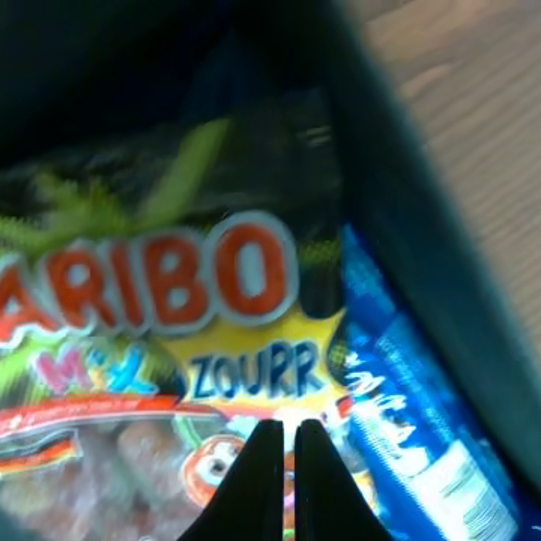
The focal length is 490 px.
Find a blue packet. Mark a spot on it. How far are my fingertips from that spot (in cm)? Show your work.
Where the fingertips would meet: pixel (281, 443), depth ≈ 9.5 cm
Blue packet: pixel (451, 498), depth ≈ 14.4 cm
Ahead = object depth − fingertip depth = 14.4 − 9.5 = 4.9 cm
Right of the fingertips ≈ 5.0 cm
Down from the fingertips ≈ 3.4 cm
Straight-line distance = √(ahead² + right² + down²) = √(4.9² + 5.0² + 3.4²) = 7.8 cm
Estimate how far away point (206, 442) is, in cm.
12.4
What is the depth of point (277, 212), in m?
0.11
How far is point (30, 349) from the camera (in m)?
0.12
